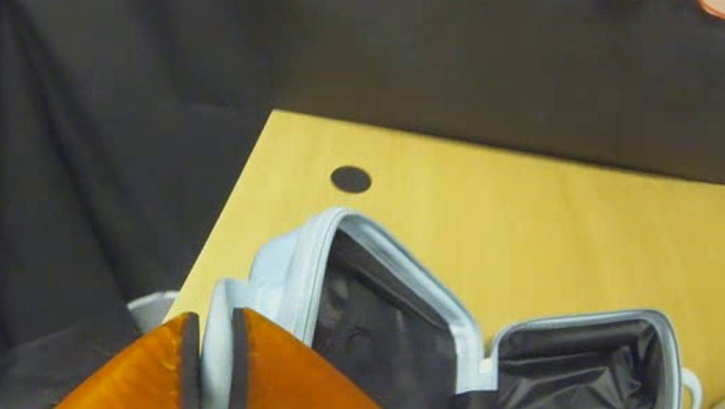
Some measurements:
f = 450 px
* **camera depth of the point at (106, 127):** 62.0 centimetres
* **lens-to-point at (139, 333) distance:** 91.3 centimetres
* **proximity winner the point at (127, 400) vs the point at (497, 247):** the point at (127, 400)
